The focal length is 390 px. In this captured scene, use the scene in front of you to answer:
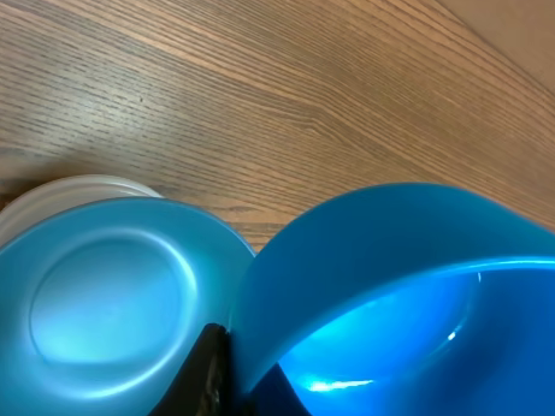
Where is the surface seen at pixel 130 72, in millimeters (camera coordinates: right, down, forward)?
(-101, -94, 260)

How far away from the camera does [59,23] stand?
23.1cm

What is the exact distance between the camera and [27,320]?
21.2cm

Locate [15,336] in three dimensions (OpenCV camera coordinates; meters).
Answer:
(-0.147, 0.072, 0.204)

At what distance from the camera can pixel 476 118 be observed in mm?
491

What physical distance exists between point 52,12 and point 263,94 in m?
0.161

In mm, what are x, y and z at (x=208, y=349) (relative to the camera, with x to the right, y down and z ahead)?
(-14, 28, 76)

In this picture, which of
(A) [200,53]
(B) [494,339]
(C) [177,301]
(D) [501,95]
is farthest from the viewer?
(D) [501,95]

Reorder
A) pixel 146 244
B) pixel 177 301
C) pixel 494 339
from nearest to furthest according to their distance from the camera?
pixel 494 339
pixel 146 244
pixel 177 301

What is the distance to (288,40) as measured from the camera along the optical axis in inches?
12.88

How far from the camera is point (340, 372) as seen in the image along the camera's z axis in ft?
0.397

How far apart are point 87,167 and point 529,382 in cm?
25.4

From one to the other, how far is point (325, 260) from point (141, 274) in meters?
0.194

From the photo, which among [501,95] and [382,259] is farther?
[501,95]

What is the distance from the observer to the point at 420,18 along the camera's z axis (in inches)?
16.18

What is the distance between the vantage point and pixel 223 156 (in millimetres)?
310

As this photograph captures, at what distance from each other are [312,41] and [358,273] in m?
0.311

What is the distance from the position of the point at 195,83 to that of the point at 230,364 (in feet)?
0.822

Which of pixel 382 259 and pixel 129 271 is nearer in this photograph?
pixel 382 259

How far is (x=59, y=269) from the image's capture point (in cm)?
21.7

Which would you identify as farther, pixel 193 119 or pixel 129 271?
pixel 193 119

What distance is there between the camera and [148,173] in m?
0.278

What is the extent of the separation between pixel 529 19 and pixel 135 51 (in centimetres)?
39.4
